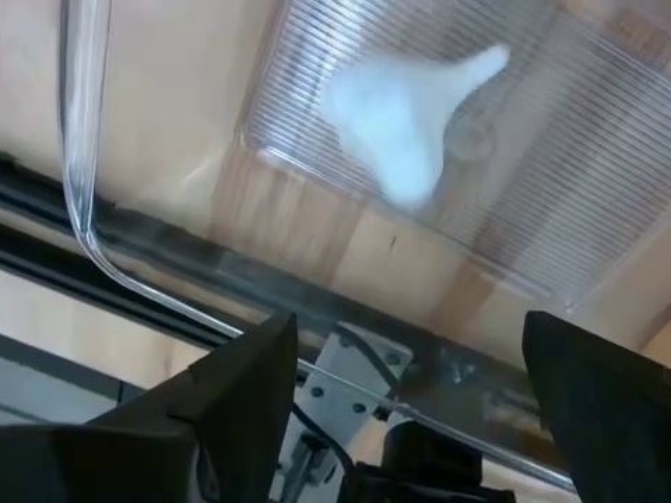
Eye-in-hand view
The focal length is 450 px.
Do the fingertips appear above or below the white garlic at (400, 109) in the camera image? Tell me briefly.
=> In the camera image, the fingertips are below the white garlic at (400, 109).
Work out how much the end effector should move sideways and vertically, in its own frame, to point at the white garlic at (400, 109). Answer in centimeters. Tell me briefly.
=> You'd move 0.4 cm to the right and 4.8 cm up.
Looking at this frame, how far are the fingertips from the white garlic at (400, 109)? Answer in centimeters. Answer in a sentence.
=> The distance separating the white garlic at (400, 109) from the fingertips is 13.4 cm.
